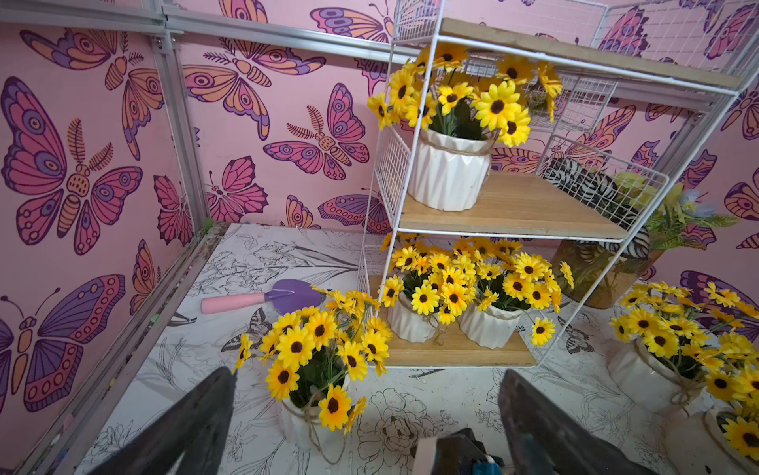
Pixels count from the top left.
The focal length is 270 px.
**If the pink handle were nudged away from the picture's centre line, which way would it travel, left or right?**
left

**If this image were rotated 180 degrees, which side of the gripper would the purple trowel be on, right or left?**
right

